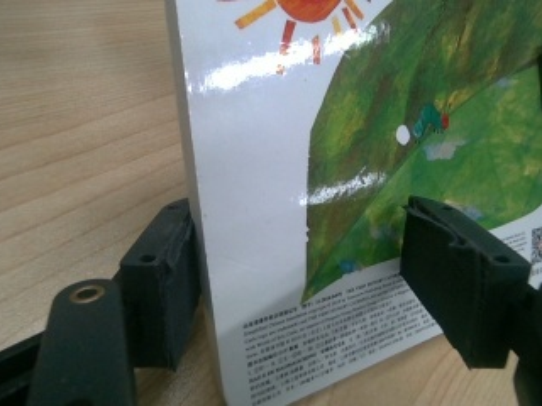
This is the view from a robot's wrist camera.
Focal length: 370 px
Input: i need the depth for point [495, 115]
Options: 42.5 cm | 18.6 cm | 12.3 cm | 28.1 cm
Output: 12.3 cm
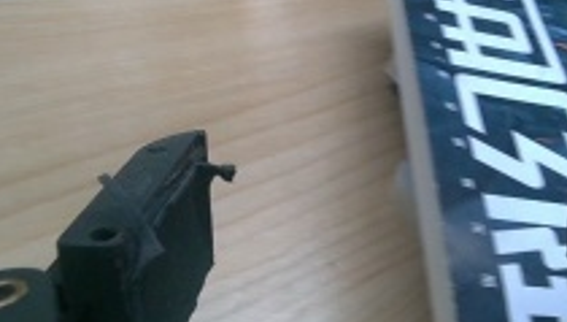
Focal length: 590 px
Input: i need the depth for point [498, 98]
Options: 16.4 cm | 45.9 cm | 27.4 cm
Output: 16.4 cm
